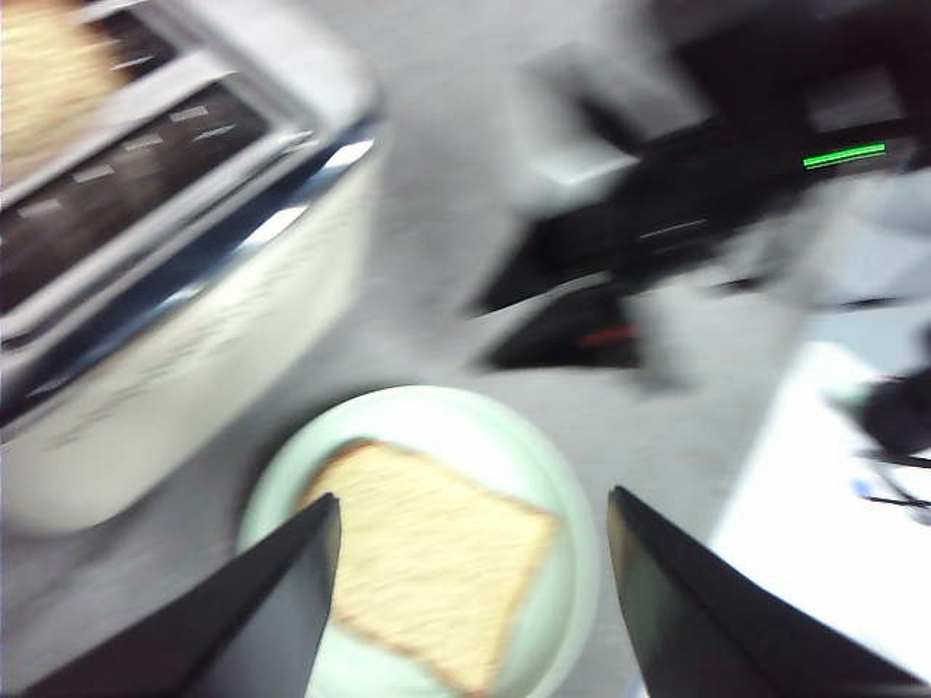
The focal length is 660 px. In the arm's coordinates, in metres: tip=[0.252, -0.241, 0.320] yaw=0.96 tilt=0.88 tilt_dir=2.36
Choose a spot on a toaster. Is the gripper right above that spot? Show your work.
Toaster: at (182, 250)
Spot straight below the gripper: (378, 646)
Offset right in the image: about -0.095 m
Offset up in the image: about 0.123 m
Image right, in the arm's axes = (cos(yaw), sin(yaw)) = (cos(0.96), sin(0.96)) = (0.574, 0.819)
Image up, in the arm's axes = (-sin(yaw), cos(yaw)) = (-0.819, 0.574)
Move = offset right * image right + offset up * image up = -0.095 * (0.574, 0.819) + 0.123 * (-0.819, 0.574) = (-0.155, -0.007) m
Goal = tip + move = (0.252, -0.241) + (-0.155, -0.007) = (0.097, -0.248) m
Distance to move = sqrt((-0.155)^2 + (-0.007)^2) = 0.155 m
Lined up (within 0.02 m)? 0.155 >= 0.02, so no
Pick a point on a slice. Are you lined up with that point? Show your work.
Slice: at (441, 553)
Spot straight below the gripper: (378, 646)
Offset right in the image: about 0.033 m
Offset up in the image: about 0.050 m
Image right, in the arm's axes = (cos(yaw), sin(yaw)) = (cos(0.96), sin(0.96)) = (0.574, 0.819)
Image up, in the arm's axes = (-sin(yaw), cos(yaw)) = (-0.819, 0.574)
Move = offset right * image right + offset up * image up = 0.033 * (0.574, 0.819) + 0.050 * (-0.819, 0.574) = (-0.022, 0.056) m
Goal = tip + move = (0.252, -0.241) + (-0.022, 0.056) = (0.230, -0.185) m
Distance to move = sqrt((-0.022)^2 + 0.056^2) = 0.060 m
Lined up (within 0.02 m)? 0.060 >= 0.02, so no
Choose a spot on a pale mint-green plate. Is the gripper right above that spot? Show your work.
Pale mint-green plate: at (460, 428)
Spot straight below the gripper: (378, 646)
Offset right in the image: about 0.046 m
Offset up in the image: about 0.135 m
Image right, in the arm's axes = (cos(yaw), sin(yaw)) = (cos(0.96), sin(0.96)) = (0.574, 0.819)
Image up, in the arm's axes = (-sin(yaw), cos(yaw)) = (-0.819, 0.574)
Move = offset right * image right + offset up * image up = 0.046 * (0.574, 0.819) + 0.135 * (-0.819, 0.574) = (-0.084, 0.115) m
Goal = tip + move = (0.252, -0.241) + (-0.084, 0.115) = (0.168, -0.126) m
Distance to move = sqrt((-0.084)^2 + 0.115^2) = 0.142 m
Lined up (within 0.02 m)? 0.142 >= 0.02, so no
